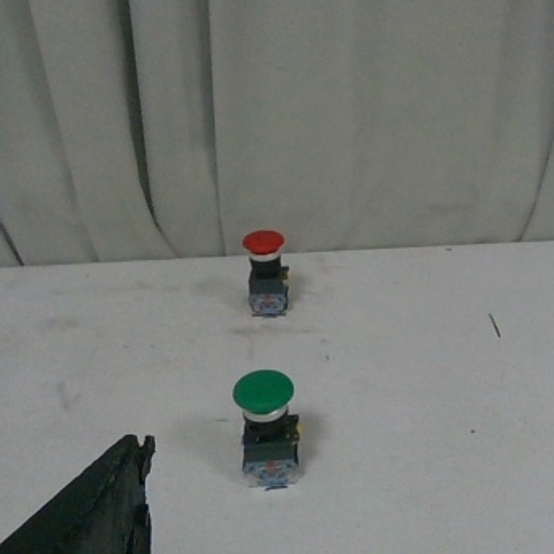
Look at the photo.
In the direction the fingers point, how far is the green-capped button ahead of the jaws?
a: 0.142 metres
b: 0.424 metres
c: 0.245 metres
c
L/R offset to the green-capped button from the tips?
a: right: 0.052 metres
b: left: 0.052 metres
b
